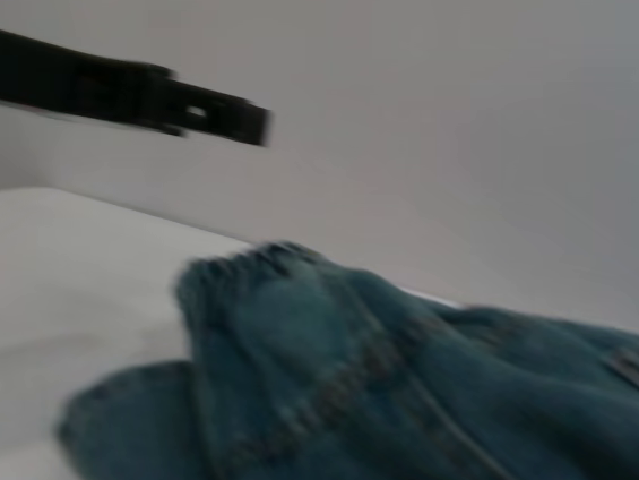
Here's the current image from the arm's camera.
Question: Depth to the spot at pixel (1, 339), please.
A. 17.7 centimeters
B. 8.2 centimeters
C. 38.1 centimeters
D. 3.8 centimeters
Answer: C

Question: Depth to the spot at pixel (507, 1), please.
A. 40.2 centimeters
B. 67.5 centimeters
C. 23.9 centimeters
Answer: A

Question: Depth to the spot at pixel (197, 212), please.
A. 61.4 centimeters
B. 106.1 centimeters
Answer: A

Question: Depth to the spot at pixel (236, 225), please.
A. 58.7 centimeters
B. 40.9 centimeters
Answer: A

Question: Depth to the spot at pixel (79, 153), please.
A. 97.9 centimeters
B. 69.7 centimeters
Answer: B

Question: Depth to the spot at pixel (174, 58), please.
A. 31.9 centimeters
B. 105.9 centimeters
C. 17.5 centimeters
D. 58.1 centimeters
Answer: D

